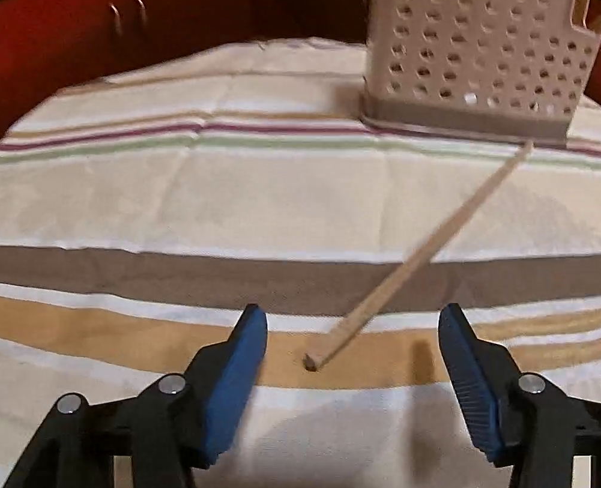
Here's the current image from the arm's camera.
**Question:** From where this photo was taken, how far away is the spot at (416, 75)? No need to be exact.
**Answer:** Approximately 22 cm.

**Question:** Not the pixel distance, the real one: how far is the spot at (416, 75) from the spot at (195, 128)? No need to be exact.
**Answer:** Approximately 16 cm.

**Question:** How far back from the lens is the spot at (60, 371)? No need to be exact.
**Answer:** Approximately 13 cm.

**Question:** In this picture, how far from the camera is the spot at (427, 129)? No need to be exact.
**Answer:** Approximately 25 cm.

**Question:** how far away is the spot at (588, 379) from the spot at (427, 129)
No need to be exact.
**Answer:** Approximately 20 cm.

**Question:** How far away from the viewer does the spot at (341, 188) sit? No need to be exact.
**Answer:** Approximately 21 cm.

